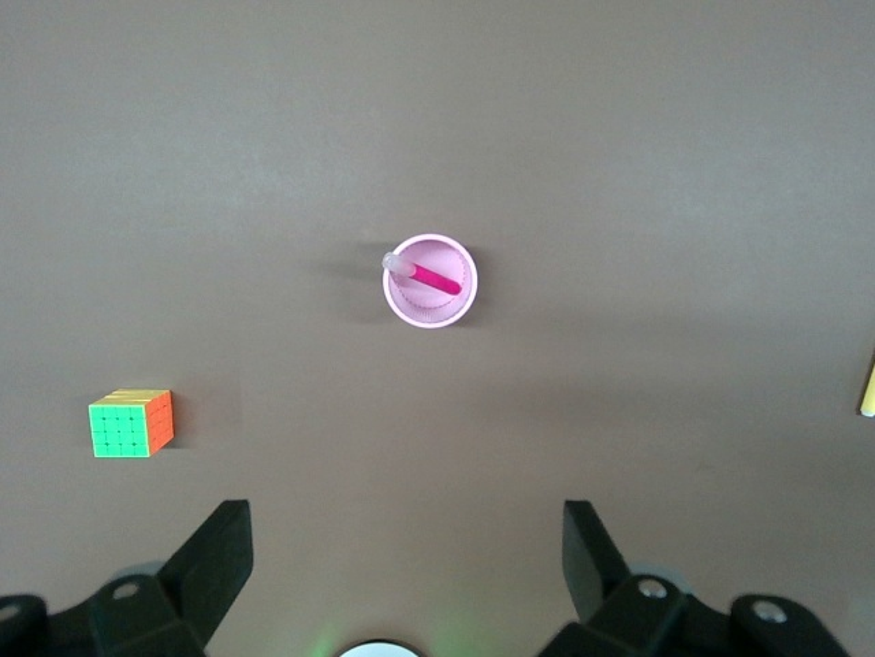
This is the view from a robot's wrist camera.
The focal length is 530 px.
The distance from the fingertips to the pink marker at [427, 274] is 39 cm.
